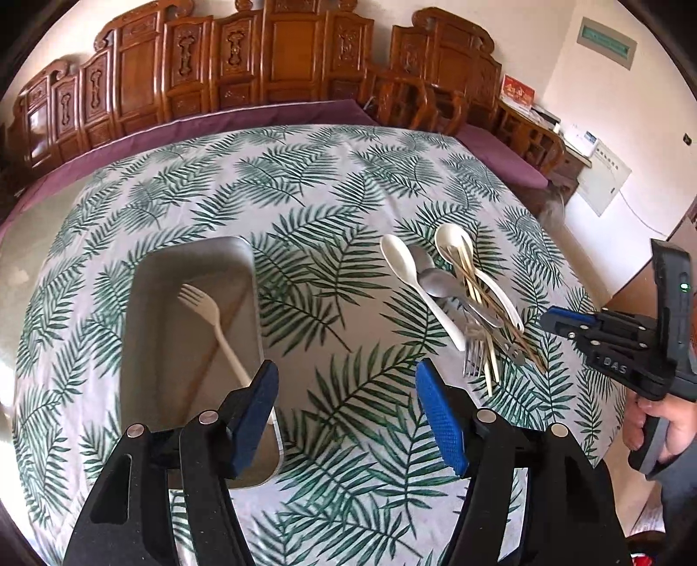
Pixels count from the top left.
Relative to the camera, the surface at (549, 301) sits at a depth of 32.6 centimeters.
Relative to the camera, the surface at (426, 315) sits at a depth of 27.8 centimeters.
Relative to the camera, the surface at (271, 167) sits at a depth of 39.5 centimeters.
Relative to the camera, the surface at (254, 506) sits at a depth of 15.3 centimeters.
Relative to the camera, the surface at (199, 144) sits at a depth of 43.1 centimeters.
